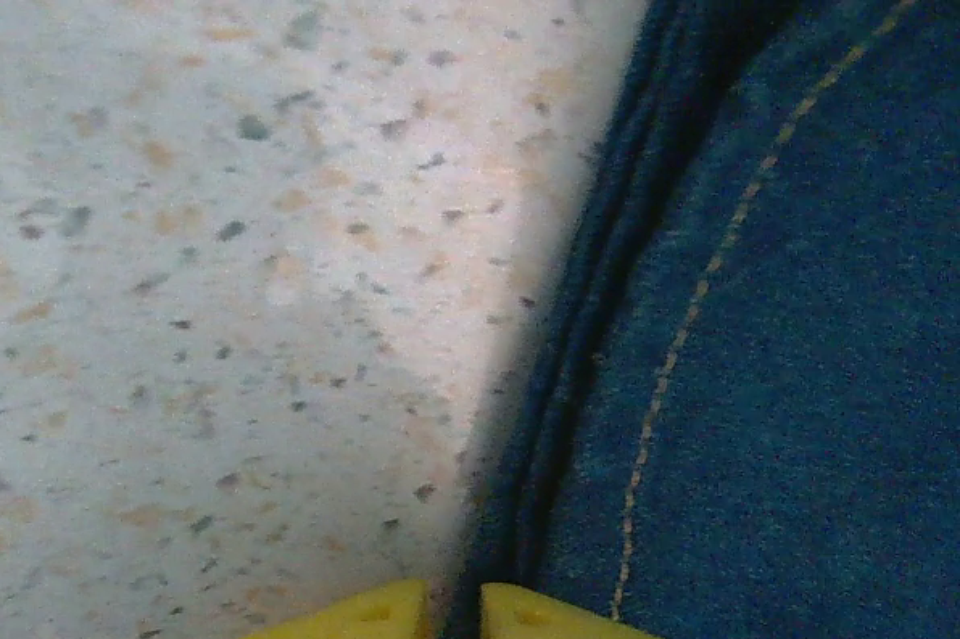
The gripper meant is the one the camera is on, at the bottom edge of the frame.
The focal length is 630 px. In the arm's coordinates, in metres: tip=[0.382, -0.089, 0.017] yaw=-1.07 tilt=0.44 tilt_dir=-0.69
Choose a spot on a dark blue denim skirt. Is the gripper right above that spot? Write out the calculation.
Dark blue denim skirt: pixel (765, 403)
Going straight down, the gripper lands at: (443, 600)
Gap right in the image ≈ 0.055 m
Gap up in the image ≈ 0.027 m
Image right, in the arm's axes = (cos(yaw), sin(yaw)) = (cos(-1.07), sin(-1.07)) = (0.480, -0.877)
Image up, in the arm's axes = (-sin(yaw), cos(yaw)) = (0.877, 0.480)
Move = gap right × image right + gap up × image up = 0.055 × (0.480, -0.877) + 0.027 × (0.877, 0.480) = (0.050, -0.035) m
Target = tip + move = (0.382, -0.089) + (0.050, -0.035) = (0.432, -0.124) m
Length of the move = √(0.050² + (-0.035)²) = 0.061 m
Lined up (within 0.02 m)? 0.061 ≥ 0.02, so no
